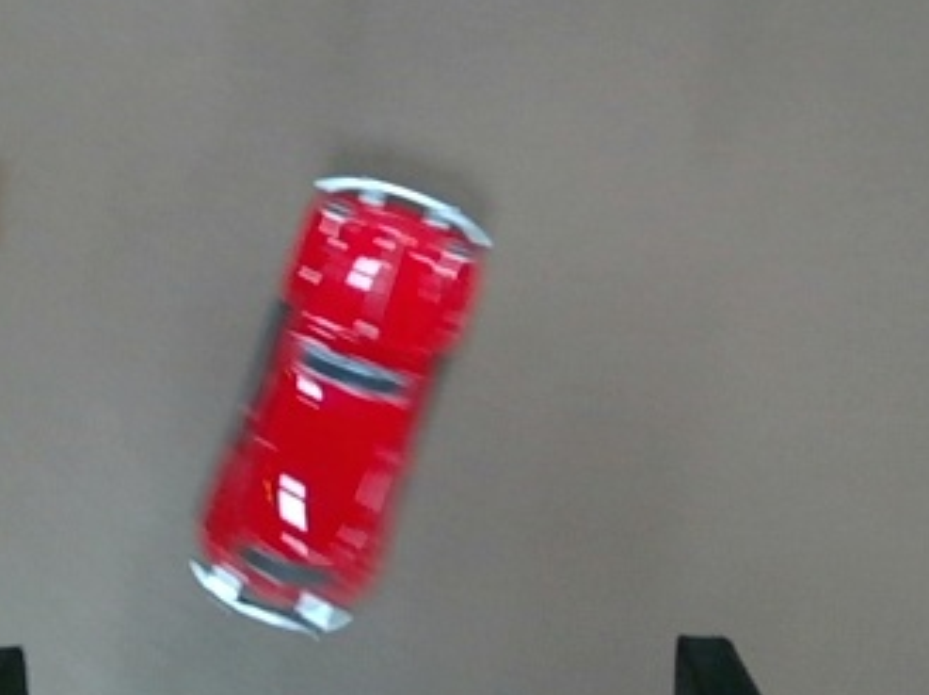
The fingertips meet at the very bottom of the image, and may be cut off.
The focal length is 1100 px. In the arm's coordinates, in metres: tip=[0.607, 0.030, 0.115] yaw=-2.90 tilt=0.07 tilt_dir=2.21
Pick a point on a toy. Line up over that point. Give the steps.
Toy: pixel (340, 411)
Where the gripper would land: (373, 448)
Error right in the picture ~ -0.008 m
Error up in the picture ~ 0.010 m
Picture right, in the arm's axes = (cos(yaw), sin(yaw)) = (cos(-2.90), sin(-2.90)) = (-0.971, -0.239)
Picture up, in the arm's axes = (-sin(yaw), cos(yaw)) = (0.239, -0.971)
Move = error right * picture right + error up * picture up = -0.008 * (-0.971, -0.239) + 0.010 * (0.239, -0.971) = (0.010, -0.008) m
Goal = tip + move = (0.607, 0.030) + (0.010, -0.008) = (0.617, 0.022) m
Distance to move = sqrt(0.010**2 + (-0.008)**2) = 0.013 m
Lined up to begin with (within 0.02 m)? 0.013 < 0.02, so yes
